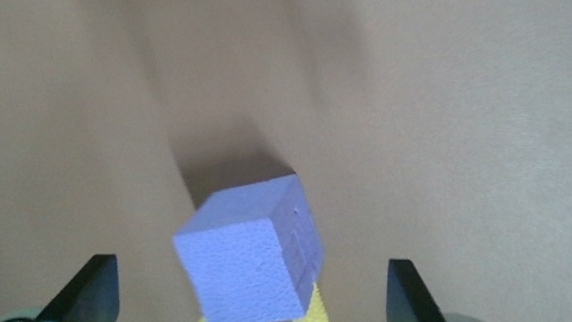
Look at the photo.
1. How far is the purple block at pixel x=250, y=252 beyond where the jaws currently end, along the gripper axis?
About 6.4cm along the axis.
